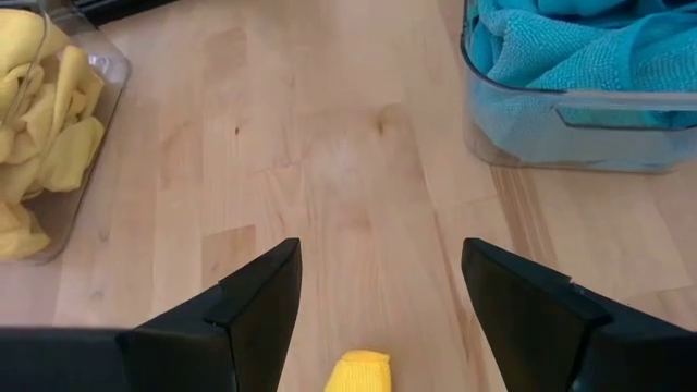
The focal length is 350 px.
in this photo, which way does the yellow cloth at pixel [362, 369] have to slide to end up at the turquoise towel at pixel [606, 45]: right or left?

right

To land on the turquoise towel at pixel [606, 45], should the yellow cloth at pixel [362, 369] move up or down on screen?

up

Does a forward move of 100mm leave the gripper's fingertips short of the yellow cloth at pixel [362, 369]?

no

